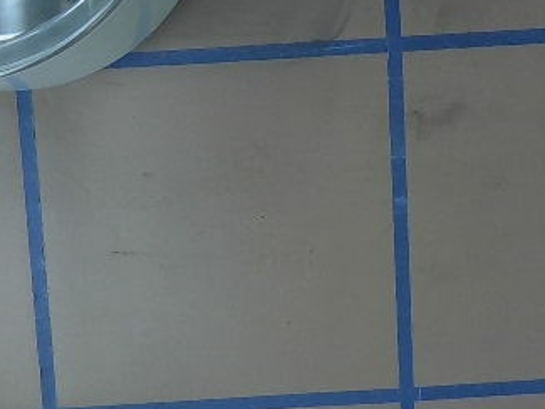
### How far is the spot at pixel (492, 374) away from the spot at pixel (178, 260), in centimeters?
approx. 22.6 cm

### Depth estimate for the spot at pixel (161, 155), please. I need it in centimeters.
approx. 51.2 cm

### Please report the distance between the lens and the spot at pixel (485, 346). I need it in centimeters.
approx. 53.0 cm

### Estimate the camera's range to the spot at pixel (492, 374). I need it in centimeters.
approx. 53.4 cm

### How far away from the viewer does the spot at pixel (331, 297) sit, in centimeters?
approx. 52.7 cm

